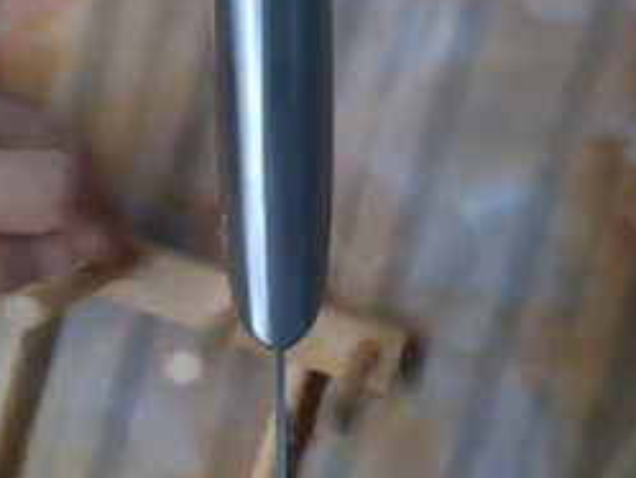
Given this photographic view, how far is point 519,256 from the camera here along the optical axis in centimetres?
38.5

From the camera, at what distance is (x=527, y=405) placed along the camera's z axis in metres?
0.390

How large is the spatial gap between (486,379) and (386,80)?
106 mm

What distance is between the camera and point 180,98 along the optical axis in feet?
1.282

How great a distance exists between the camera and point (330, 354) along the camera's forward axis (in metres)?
0.376

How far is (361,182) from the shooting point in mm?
388

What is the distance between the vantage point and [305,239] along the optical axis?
15.9 cm

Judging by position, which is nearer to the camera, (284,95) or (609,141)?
(284,95)

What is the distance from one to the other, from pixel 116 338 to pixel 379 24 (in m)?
0.141

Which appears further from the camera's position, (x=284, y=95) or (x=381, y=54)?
(x=381, y=54)

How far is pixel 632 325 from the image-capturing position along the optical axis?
384mm

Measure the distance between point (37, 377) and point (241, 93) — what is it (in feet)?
0.910

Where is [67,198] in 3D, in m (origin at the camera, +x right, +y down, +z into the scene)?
(-0.069, -0.011, 0.315)

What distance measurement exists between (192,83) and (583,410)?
0.171 m

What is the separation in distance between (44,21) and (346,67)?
10.4cm

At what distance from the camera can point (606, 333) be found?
385 mm

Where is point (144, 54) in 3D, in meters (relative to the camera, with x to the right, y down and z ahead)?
(-0.059, -0.062, 0.390)

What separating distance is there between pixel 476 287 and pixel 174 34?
133 mm

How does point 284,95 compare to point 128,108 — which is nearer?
point 284,95

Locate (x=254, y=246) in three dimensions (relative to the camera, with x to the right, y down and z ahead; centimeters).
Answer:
(-0.9, 0.1, 15.9)

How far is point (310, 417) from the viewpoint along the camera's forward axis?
1.306ft
